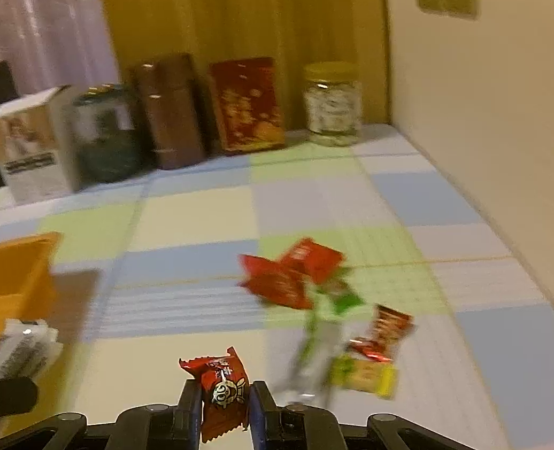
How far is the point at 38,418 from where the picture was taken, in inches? 10.7 in.
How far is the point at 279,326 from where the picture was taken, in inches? 13.9 in.
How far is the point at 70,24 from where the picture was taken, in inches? 52.0 in.
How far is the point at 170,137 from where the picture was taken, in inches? 26.0 in.
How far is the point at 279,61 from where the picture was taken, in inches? 28.0 in.
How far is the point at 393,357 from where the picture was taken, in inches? 12.2 in.
